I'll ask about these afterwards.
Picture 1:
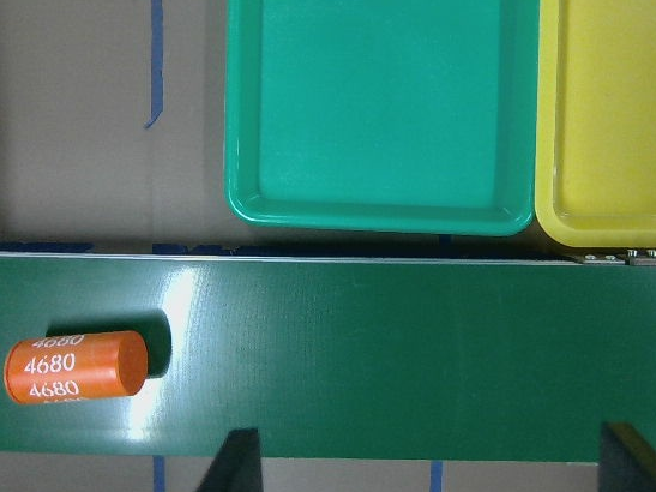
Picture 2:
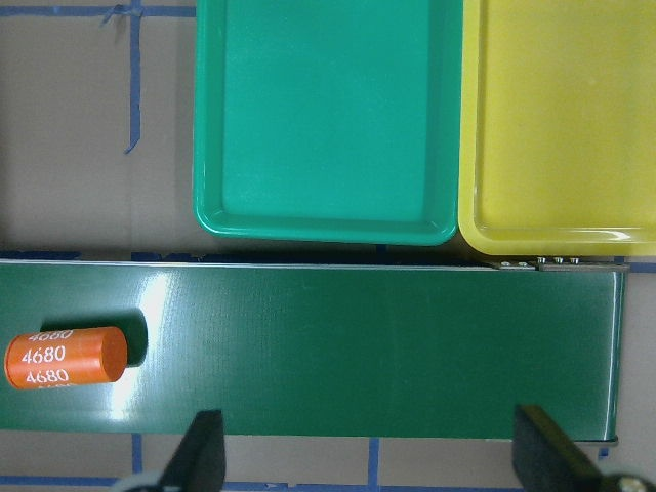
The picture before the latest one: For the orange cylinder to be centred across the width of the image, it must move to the right.
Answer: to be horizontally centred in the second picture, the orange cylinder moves right.
